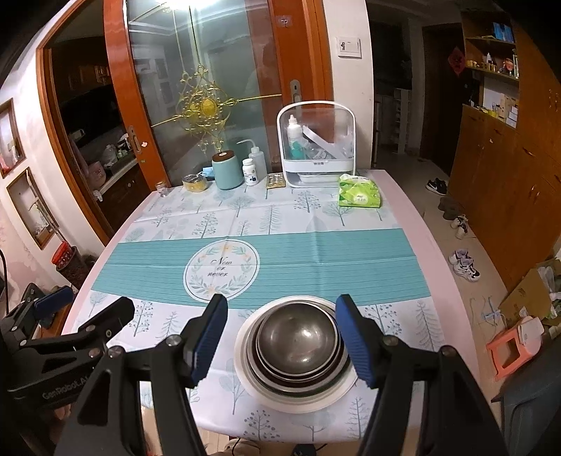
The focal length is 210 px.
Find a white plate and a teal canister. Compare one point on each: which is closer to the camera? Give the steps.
White plate: at (281, 402), depth ≈ 27.0 cm
Teal canister: at (228, 176), depth ≈ 77.7 cm
Depths: 27.0 < 77.7
Answer: white plate
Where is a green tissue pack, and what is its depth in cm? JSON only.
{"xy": [357, 190], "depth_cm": 60.9}
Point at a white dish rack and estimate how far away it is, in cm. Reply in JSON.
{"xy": [324, 154], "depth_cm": 64.5}
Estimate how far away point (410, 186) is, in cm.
198.8
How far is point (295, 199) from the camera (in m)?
0.70
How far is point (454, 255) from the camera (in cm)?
120.0
